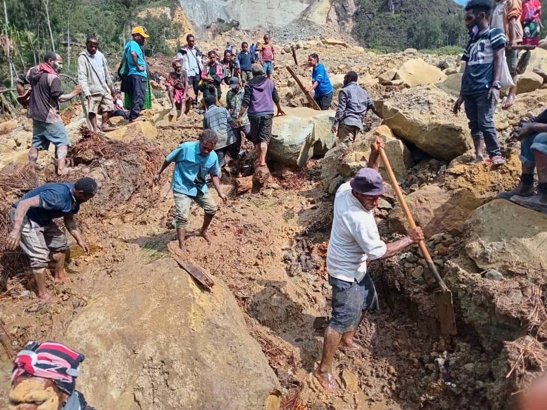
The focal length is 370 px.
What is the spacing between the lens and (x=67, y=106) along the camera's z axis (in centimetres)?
1473

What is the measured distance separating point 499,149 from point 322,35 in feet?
135

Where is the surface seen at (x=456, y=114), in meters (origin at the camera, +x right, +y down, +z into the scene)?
(2.29, -1.14, 4.66)

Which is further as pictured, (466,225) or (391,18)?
(391,18)

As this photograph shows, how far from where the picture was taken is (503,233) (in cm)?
304

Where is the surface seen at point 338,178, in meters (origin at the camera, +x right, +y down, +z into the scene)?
(0.96, -0.40, 5.47)

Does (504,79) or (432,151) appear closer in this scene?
(504,79)

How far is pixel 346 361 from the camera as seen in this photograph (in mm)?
3373

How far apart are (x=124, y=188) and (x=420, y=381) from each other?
4872 millimetres

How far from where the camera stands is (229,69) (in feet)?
40.6

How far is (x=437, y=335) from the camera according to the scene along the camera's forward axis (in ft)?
10.6

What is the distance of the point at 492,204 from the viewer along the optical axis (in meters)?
3.26

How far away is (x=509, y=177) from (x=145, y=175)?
16.9ft

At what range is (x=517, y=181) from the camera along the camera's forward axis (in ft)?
12.3

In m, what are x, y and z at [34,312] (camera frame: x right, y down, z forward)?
(-2.45, 1.10, 3.84)

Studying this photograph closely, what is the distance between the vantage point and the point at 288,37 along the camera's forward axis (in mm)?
38750

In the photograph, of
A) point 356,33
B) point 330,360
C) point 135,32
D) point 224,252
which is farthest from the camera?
point 356,33

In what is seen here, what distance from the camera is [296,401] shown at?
300cm

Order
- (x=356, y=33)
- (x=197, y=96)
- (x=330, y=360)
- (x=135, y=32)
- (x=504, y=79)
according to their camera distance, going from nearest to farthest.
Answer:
1. (x=330, y=360)
2. (x=504, y=79)
3. (x=135, y=32)
4. (x=197, y=96)
5. (x=356, y=33)

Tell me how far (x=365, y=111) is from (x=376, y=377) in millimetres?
4221

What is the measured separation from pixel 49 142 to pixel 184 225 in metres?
2.57

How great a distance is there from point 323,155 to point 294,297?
3597mm

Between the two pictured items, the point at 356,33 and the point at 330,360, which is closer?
the point at 330,360
